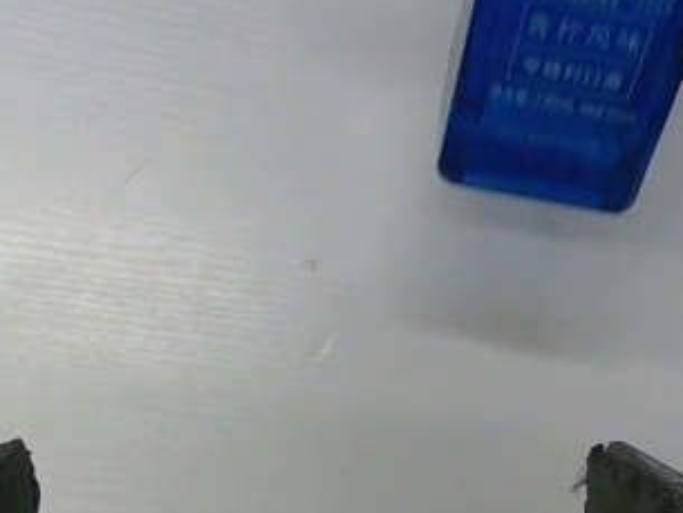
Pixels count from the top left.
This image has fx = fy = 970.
camera to point (321, 61) distance pls
A: 22.0 cm
B: 12.2 cm
C: 6.8 cm
D: 39.7 cm
Answer: D
camera to point (372, 12) distance pls
A: 40.7 cm
B: 153.3 cm
C: 21.0 cm
D: 79.0 cm
Answer: A
camera to point (498, 209) distance pls
A: 67.3 cm
B: 38.8 cm
C: 22.4 cm
Answer: B
camera to point (397, 90) distance pls
A: 78.5 cm
B: 39.8 cm
C: 155.1 cm
Answer: B
camera to point (146, 278) distance pls
A: 35.8 cm
B: 64.0 cm
Answer: A
